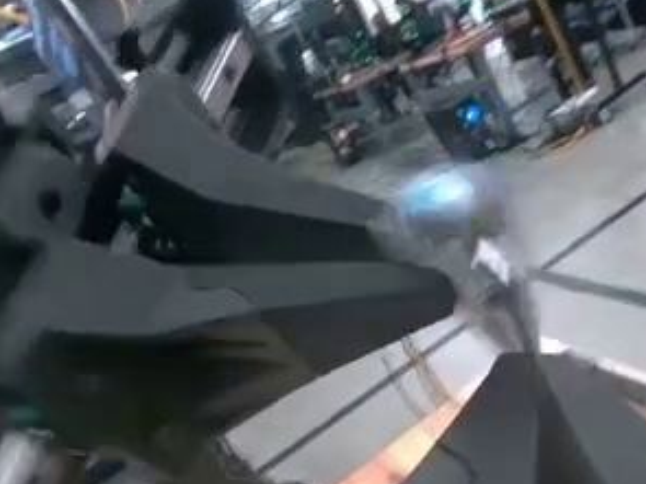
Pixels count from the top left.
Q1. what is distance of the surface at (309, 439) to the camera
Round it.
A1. About 287 centimeters

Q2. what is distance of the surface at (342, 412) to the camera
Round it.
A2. About 293 centimeters

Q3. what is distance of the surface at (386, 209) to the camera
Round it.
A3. About 15 centimeters

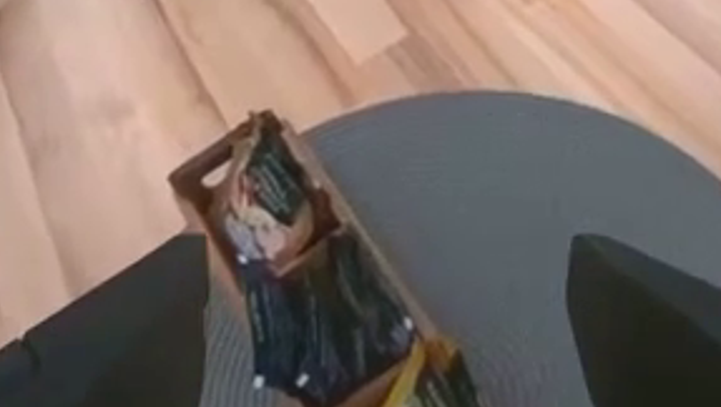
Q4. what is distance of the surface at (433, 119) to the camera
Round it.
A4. About 49 centimeters

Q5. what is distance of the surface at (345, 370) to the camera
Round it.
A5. About 38 centimeters

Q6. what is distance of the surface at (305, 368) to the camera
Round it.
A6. About 37 centimeters

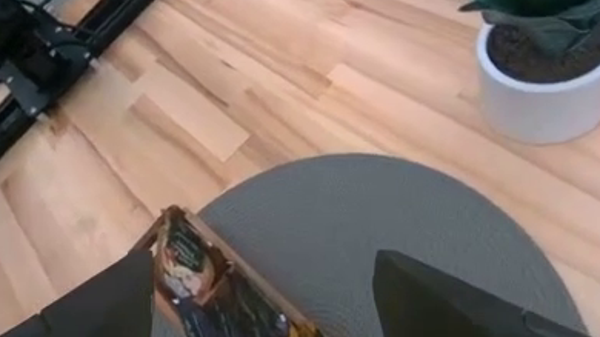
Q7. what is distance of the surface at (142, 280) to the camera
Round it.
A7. About 9 centimeters

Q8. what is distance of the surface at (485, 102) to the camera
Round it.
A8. About 43 centimeters

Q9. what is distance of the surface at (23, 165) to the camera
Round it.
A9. About 63 centimeters

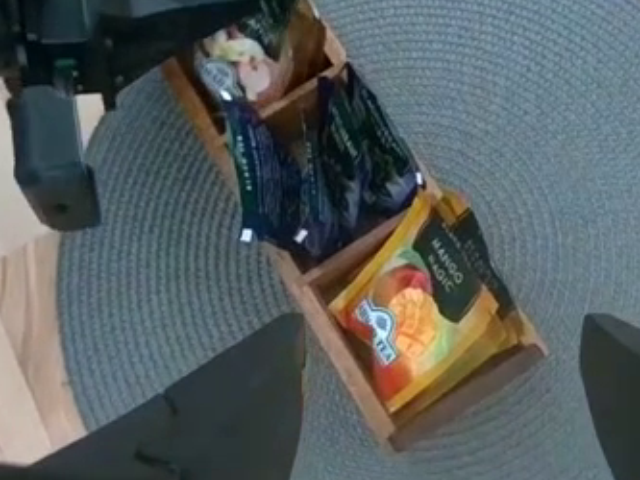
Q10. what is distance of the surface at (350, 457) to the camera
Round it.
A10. About 30 centimeters

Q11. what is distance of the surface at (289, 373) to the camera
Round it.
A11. About 9 centimeters

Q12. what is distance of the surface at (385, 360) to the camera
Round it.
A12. About 25 centimeters

